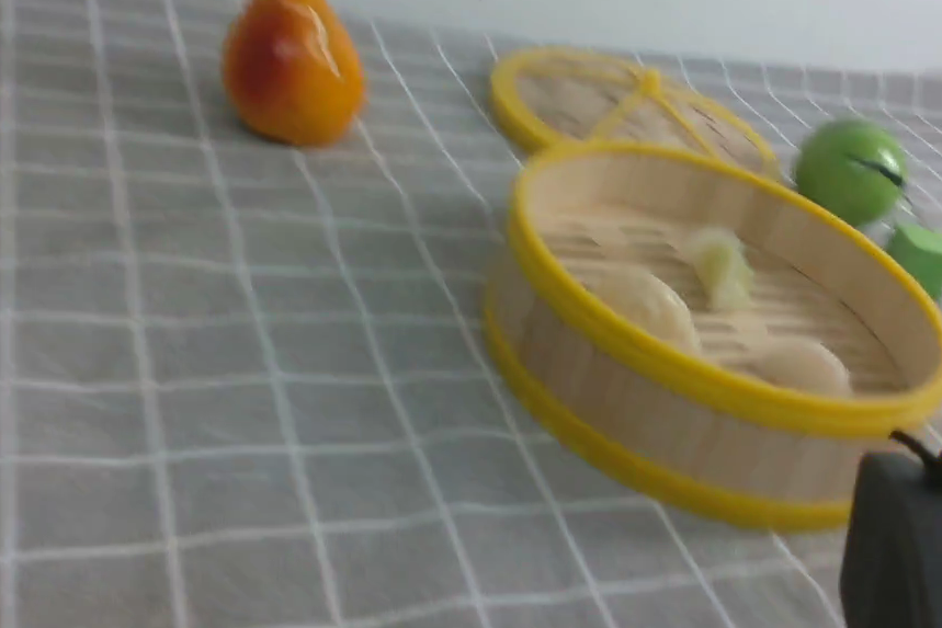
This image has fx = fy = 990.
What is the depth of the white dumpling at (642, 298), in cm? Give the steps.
Physical size ≈ 5.6 cm
Opposite edges: (605, 273), (699, 338)
Size in pixels = √((699 − 605)² + (338 − 273)²) = 114 px
Distance = focal length × physical size / size in pixels = 990 × 5.6 / 114 = 48.6 cm
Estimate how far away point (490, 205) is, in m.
0.59
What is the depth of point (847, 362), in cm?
51.1
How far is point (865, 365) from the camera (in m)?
0.51
